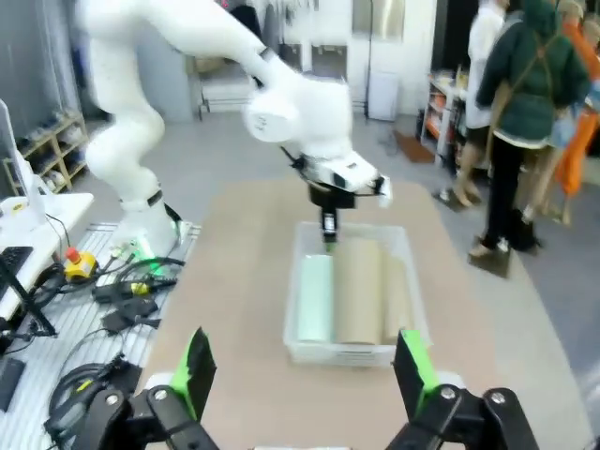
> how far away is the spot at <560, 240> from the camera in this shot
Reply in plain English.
From the look of it, the spot at <560, 240> is 6.6 feet from the camera.
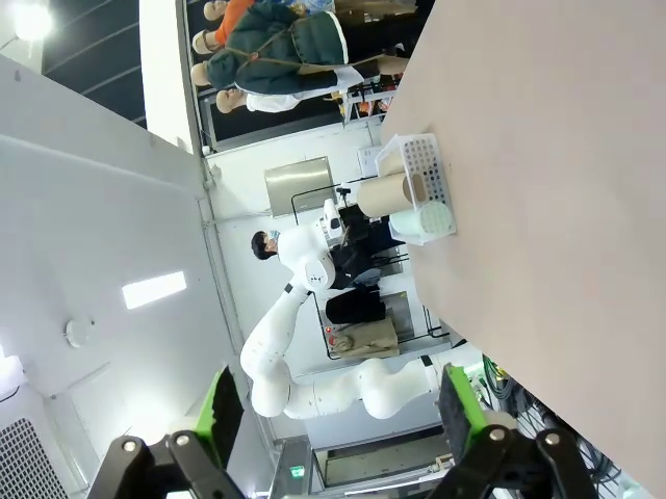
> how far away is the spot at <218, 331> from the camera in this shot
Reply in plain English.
From the look of it, the spot at <218, 331> is 12.7 feet from the camera.
